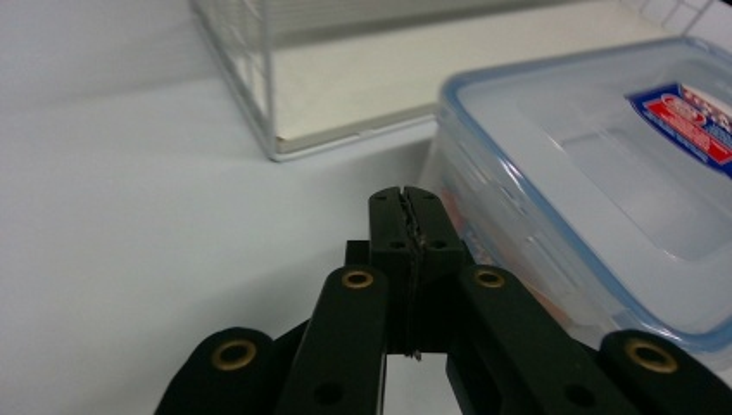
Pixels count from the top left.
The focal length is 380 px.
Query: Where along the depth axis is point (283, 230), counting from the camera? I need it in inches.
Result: Roughly 7.0 inches.
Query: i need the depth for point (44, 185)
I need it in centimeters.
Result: It's about 17.5 centimeters away.
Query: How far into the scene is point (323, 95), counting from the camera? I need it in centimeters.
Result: Maybe 22.6 centimeters.
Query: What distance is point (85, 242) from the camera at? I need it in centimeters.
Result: Somewhere near 16.1 centimeters.
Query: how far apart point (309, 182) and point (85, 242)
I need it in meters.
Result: approx 0.103 meters
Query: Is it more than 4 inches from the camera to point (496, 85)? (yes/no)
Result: yes
